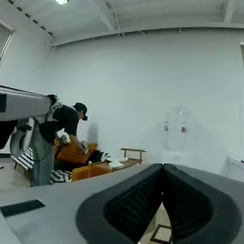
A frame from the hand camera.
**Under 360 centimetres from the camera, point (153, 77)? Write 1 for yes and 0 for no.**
1

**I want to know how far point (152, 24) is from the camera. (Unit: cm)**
Maybe 175.4 centimetres.

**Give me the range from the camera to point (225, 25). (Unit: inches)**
Point (225, 25) sits about 48.1 inches away.

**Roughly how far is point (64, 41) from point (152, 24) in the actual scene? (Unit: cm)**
Close to 215.4 centimetres.

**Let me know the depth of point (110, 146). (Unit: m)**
It's roughly 2.091 metres from the lens.

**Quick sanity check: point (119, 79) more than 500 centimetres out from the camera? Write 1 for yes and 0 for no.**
0

